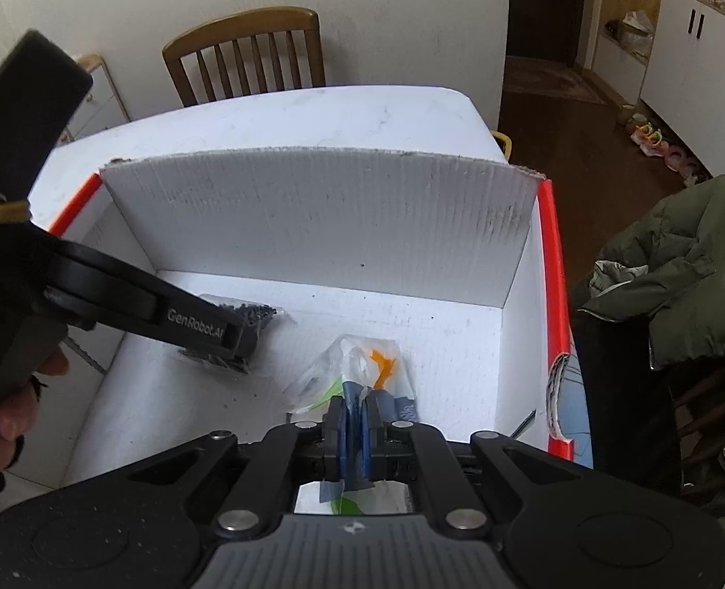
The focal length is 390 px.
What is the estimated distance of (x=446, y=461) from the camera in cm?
7.6

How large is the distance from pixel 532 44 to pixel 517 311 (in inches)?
113.65

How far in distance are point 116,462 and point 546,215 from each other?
283 mm

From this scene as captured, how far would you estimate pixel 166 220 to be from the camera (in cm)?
24.3

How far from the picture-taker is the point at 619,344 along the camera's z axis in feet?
1.73

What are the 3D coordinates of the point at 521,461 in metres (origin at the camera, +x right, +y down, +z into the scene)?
(0.037, 0.038, 0.078)

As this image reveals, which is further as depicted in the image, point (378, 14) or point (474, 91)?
point (474, 91)

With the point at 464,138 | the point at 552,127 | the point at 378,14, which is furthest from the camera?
the point at 552,127

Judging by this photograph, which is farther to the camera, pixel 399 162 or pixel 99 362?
pixel 99 362

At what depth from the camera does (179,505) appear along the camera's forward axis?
54 mm

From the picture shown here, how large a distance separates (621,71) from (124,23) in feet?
8.57

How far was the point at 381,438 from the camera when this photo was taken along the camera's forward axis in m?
0.10

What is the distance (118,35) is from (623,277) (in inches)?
58.54

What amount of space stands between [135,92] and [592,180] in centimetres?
184.6

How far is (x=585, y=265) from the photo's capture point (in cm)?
118.7

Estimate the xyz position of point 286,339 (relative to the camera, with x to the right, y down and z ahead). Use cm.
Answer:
(-4.8, 2.8, 24.4)

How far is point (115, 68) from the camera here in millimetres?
940

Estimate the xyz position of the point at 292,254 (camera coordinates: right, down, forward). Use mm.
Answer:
(-45, -26, 247)

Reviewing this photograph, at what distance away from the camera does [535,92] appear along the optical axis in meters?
1.96

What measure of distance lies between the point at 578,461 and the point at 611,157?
6.375 ft

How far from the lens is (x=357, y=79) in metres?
1.08

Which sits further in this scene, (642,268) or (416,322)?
(642,268)

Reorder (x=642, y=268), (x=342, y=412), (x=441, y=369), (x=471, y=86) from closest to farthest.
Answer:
(x=342, y=412), (x=441, y=369), (x=642, y=268), (x=471, y=86)
